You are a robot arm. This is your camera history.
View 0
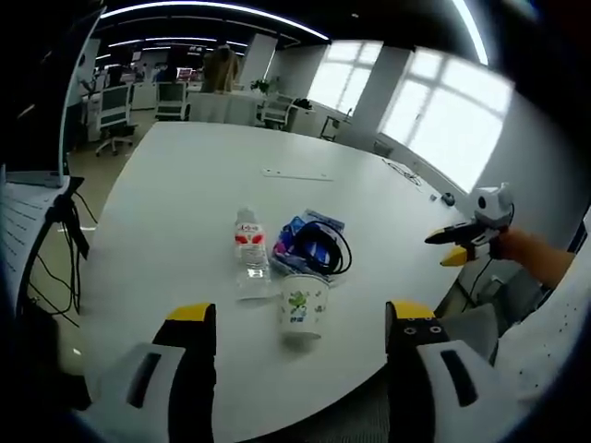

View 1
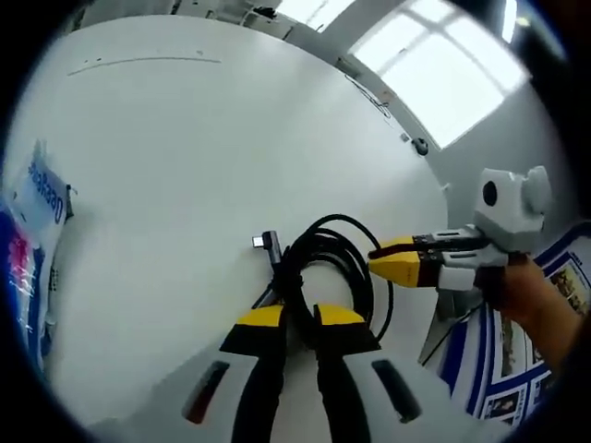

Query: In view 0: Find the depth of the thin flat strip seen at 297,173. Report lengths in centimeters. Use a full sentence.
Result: Seen from the camera, the thin flat strip seen at 297,173 lies at a depth of 68.3cm.
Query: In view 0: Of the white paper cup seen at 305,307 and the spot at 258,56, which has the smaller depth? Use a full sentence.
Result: Of the white paper cup seen at 305,307 and the spot at 258,56, the camera is closer to the white paper cup seen at 305,307.
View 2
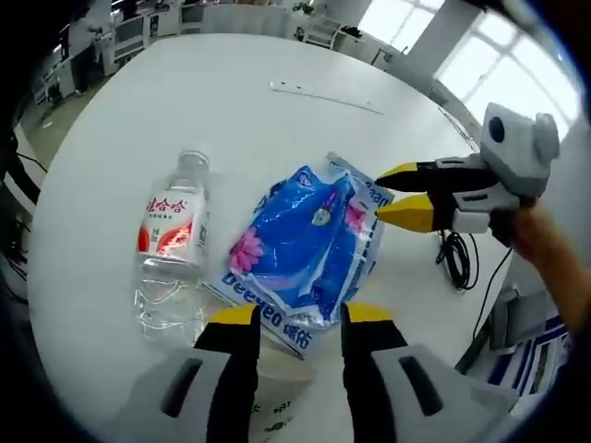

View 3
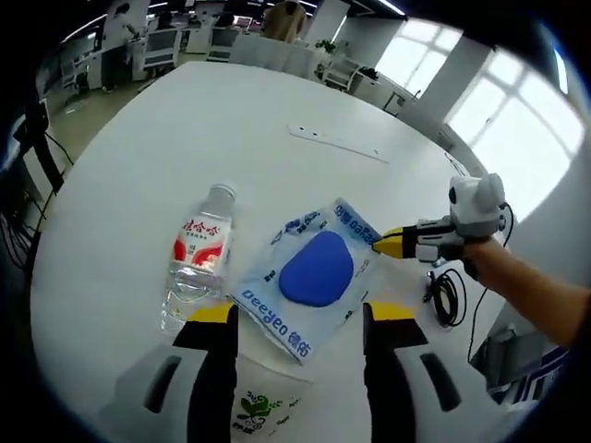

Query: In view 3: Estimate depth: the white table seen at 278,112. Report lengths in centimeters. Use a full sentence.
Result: The range from the camera to the white table seen at 278,112 is 44.1cm.
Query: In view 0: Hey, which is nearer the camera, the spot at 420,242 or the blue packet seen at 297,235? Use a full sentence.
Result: Of the spot at 420,242 and the blue packet seen at 297,235, the shallower in depth is the blue packet seen at 297,235.
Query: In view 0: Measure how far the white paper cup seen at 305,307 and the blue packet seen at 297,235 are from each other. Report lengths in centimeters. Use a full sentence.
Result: Measured point to point, the white paper cup seen at 305,307 and the blue packet seen at 297,235 are 15.6cm apart.
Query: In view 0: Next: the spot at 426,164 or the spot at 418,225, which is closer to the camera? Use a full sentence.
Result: Between the spot at 418,225 and the spot at 426,164, the nearer to the camera turns out to be the spot at 418,225.
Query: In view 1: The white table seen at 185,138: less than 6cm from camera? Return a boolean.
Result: False
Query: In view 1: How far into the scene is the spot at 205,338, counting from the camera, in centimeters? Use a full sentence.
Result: The distance from the camera to the spot at 205,338 is 8.9cm.
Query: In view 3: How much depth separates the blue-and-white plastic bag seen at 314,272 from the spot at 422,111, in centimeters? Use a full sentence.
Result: Compared with the blue-and-white plastic bag seen at 314,272, the spot at 422,111 is farther from the lens by 105.1cm.
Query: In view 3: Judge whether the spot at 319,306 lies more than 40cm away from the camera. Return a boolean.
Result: False
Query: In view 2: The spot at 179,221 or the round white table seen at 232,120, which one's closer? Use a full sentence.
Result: Weighing the round white table seen at 232,120 against the spot at 179,221 for camera distance, the nearer is the spot at 179,221.
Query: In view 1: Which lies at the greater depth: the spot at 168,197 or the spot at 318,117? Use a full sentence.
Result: Measured from the camera, the farther of the spot at 168,197 and the spot at 318,117 is the spot at 318,117.
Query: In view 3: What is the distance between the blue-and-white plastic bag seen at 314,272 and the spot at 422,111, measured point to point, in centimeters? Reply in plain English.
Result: Straight-line distance, the blue-and-white plastic bag seen at 314,272 to the spot at 422,111: 180.5cm.
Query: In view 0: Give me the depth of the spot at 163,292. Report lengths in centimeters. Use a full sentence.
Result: The range from the camera to the spot at 163,292 is 21.9cm.
